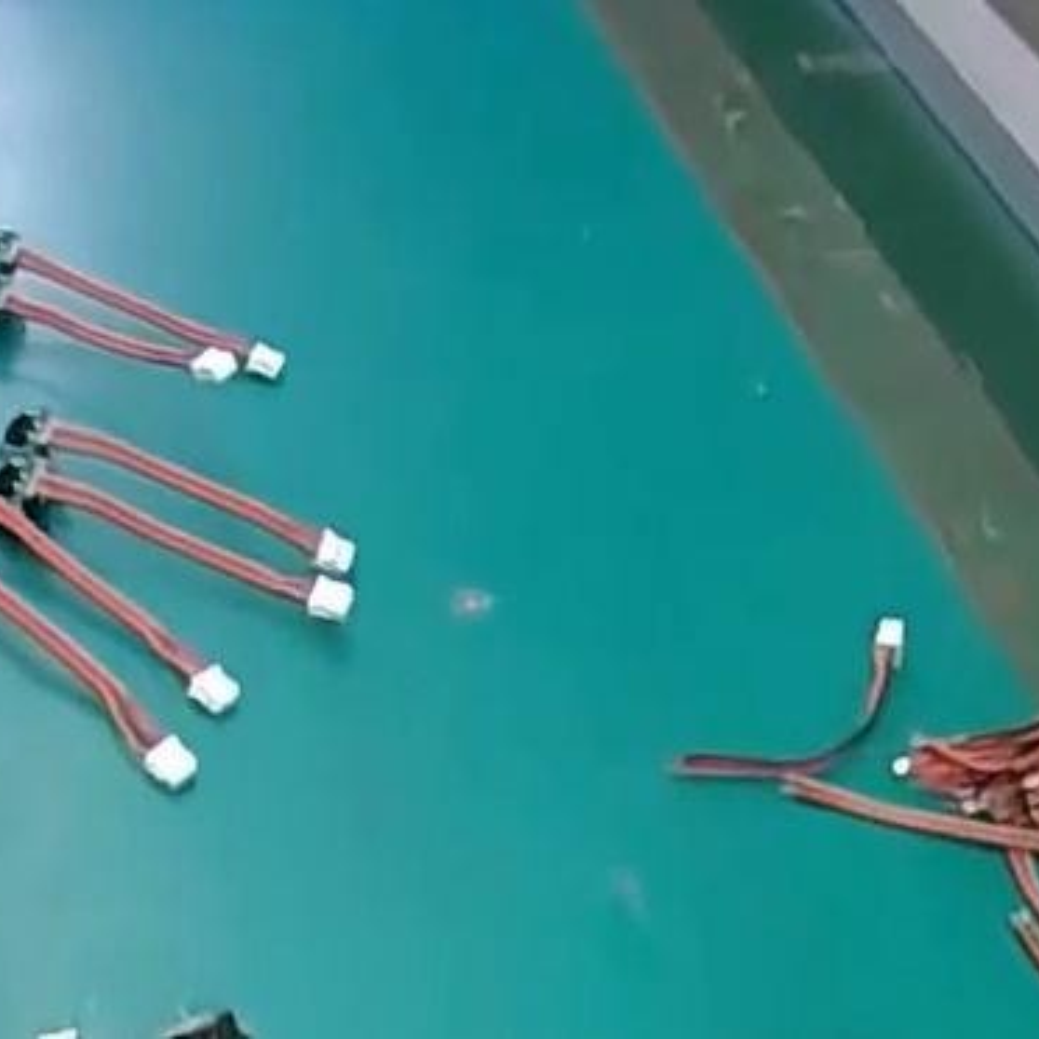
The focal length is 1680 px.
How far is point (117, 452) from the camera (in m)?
0.372
